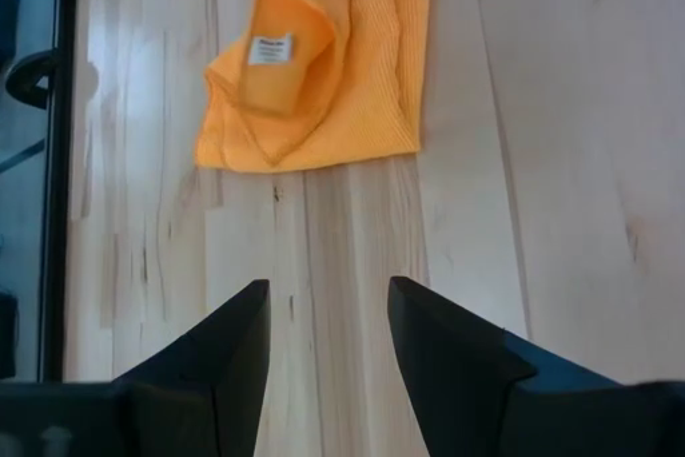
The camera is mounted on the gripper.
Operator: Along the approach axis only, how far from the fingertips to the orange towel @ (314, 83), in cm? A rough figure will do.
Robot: 18
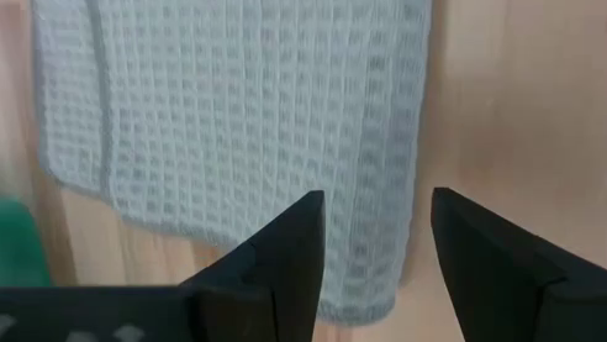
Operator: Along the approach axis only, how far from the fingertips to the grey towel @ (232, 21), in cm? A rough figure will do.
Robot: 5
